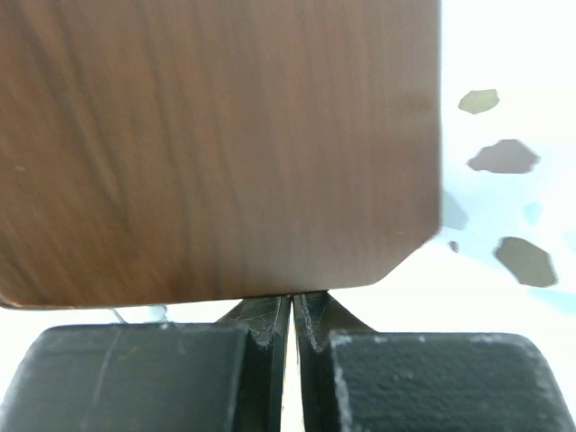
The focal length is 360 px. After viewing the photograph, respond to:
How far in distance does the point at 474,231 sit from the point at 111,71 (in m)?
0.13

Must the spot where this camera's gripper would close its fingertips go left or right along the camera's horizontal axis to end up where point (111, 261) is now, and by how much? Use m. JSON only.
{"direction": "left", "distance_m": 0.030}

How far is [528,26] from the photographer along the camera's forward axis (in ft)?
0.33

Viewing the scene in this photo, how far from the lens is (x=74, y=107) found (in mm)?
51

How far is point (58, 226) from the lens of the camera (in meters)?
0.05

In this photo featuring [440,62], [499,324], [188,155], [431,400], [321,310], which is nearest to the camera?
[431,400]

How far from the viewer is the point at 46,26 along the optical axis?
0.153ft

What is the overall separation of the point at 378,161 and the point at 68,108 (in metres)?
0.08

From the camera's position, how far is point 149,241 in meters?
0.06

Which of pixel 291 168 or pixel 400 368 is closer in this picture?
pixel 400 368

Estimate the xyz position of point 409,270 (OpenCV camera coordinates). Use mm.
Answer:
(52, 22, 161)

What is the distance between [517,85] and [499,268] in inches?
2.54

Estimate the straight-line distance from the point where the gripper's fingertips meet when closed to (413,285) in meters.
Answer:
0.06

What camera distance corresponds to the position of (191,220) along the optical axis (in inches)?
2.68

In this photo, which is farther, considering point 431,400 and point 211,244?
point 211,244

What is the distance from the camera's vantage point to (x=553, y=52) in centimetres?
9.8

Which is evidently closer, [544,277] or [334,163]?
[334,163]

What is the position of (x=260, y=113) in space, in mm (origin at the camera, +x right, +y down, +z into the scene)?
(-7, -22, 73)

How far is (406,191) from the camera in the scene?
0.12 meters

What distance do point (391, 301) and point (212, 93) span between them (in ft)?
0.47

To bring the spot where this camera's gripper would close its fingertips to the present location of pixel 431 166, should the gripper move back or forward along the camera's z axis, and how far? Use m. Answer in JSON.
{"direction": "back", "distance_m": 0.023}

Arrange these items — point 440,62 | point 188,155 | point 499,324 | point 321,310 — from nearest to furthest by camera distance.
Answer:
point 188,155
point 321,310
point 440,62
point 499,324

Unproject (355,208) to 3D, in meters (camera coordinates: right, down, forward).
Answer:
(0.017, -0.004, 0.102)

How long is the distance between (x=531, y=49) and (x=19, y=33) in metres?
0.12

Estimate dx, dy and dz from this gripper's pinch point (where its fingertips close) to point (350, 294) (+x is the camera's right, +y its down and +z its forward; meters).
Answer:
(0.032, 0.022, 0.046)

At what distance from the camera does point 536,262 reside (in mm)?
121
